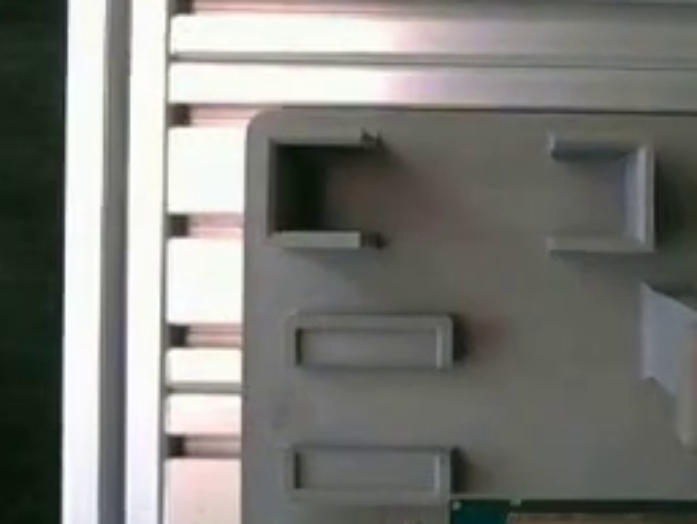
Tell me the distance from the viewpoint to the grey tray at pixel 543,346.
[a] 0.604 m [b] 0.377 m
b
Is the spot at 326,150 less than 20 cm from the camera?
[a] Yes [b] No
b
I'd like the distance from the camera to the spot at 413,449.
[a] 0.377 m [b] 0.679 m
a
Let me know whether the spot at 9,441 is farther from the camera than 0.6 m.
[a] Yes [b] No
a
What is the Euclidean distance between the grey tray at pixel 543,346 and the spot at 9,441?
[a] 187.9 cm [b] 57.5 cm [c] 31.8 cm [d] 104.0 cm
d
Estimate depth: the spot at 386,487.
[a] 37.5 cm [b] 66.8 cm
a
